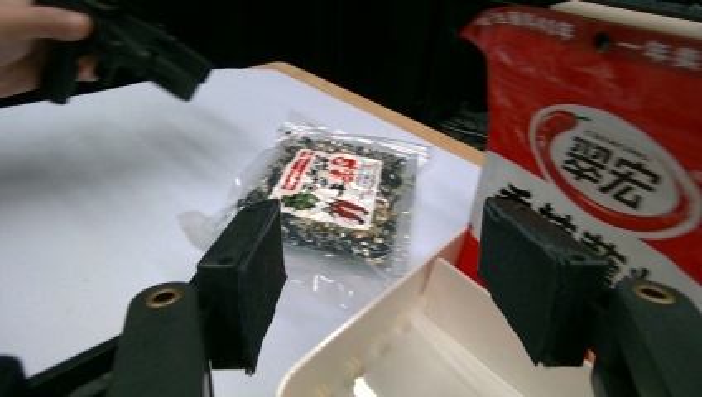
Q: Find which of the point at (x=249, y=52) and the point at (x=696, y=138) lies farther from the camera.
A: Probably the point at (x=249, y=52).
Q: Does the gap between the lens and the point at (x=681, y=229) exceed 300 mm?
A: no
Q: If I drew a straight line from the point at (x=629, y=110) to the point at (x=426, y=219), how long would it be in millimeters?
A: 229 mm or so.
